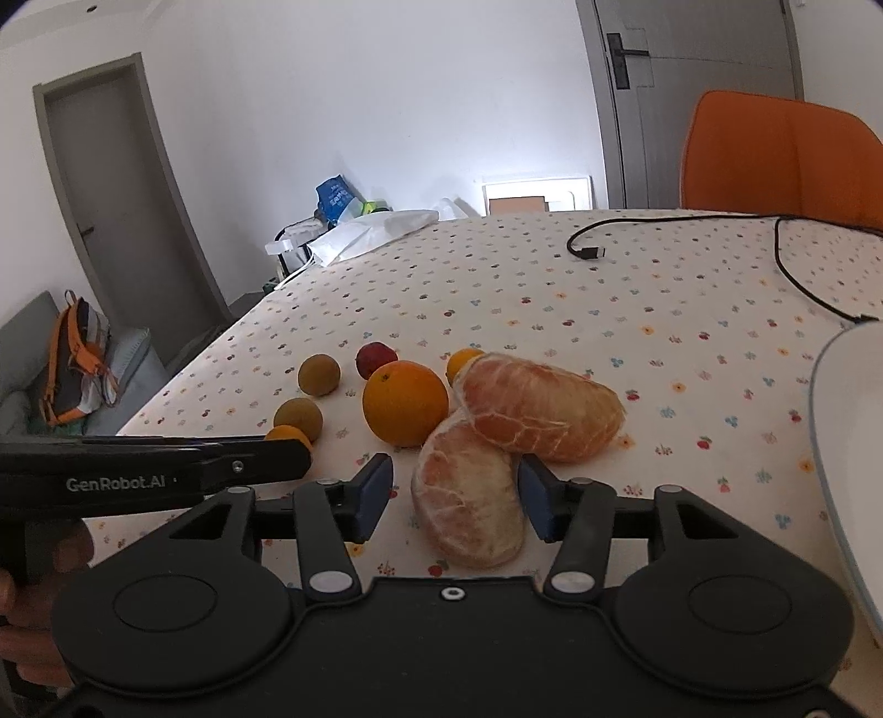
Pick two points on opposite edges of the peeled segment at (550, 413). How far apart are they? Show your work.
True size ≈ 6.9 cm
Endpoints: (454, 389), (617, 431)
Size in the image = √((617 - 454)² + (431 - 389)²) = 168 px
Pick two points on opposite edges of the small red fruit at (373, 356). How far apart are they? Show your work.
True size ≈ 2.3 cm
Endpoints: (357, 367), (389, 347)
Size in the image = √((389 - 357)² + (367 - 347)²) = 38 px
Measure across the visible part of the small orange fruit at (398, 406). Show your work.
True size ≈ 4.0 cm
Endpoints: (374, 433), (431, 371)
Size in the image = √((431 - 374)² + (433 - 371)²) = 84 px
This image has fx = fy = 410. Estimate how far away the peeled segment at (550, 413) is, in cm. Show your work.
Depth = focal length · true size / size in the image = 410 · 6.9 / 168 = 16.8 cm
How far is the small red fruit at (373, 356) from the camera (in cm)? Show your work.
Depth = focal length · true size / size in the image = 410 · 2.3 / 38 = 24.8 cm
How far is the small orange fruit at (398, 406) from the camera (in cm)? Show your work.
Depth = focal length · true size / size in the image = 410 · 4.0 / 84 = 19.5 cm
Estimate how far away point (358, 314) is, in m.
0.336
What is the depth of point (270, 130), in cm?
176.2
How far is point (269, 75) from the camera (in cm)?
155.9
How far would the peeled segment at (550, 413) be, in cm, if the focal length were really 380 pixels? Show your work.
Depth = focal length · true size / size in the image = 380 · 6.9 / 168 = 15.6 cm
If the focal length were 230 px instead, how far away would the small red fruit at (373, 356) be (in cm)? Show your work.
Depth = focal length · true size / size in the image = 230 · 2.3 / 38 = 13.9 cm
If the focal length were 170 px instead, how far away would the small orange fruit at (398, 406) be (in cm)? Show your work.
Depth = focal length · true size / size in the image = 170 · 4.0 / 84 = 8.1 cm
